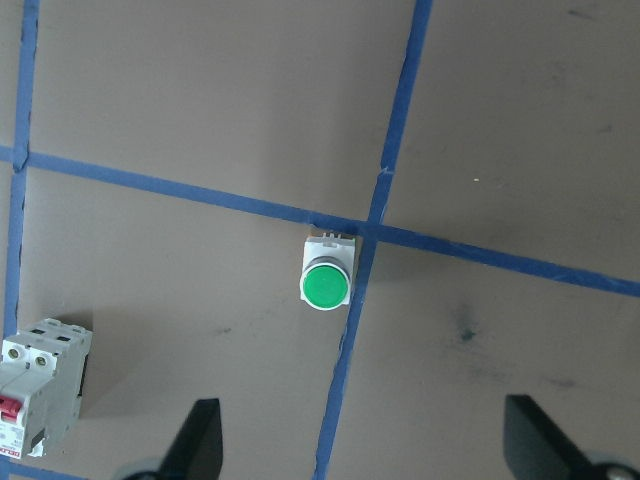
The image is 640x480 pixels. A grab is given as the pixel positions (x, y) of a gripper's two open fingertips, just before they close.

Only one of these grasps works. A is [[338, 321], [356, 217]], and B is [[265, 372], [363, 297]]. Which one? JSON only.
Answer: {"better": "A", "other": "slips"}

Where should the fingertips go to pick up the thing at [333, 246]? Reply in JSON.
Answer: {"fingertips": [[286, 264], [370, 269]]}

